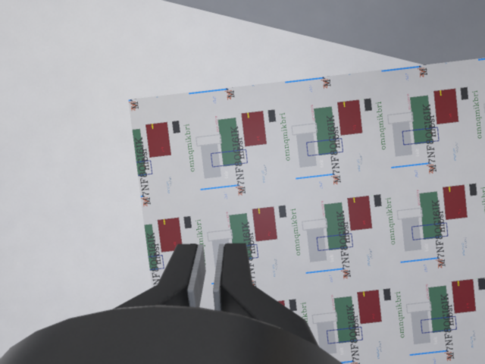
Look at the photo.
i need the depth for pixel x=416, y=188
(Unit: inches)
6.7 in
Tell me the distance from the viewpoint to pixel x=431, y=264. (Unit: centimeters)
17.1 cm
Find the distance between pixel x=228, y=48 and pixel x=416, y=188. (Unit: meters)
0.136 m
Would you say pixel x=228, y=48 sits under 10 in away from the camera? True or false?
true
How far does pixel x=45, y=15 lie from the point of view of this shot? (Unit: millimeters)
167 mm
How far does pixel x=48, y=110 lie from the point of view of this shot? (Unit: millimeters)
169 mm
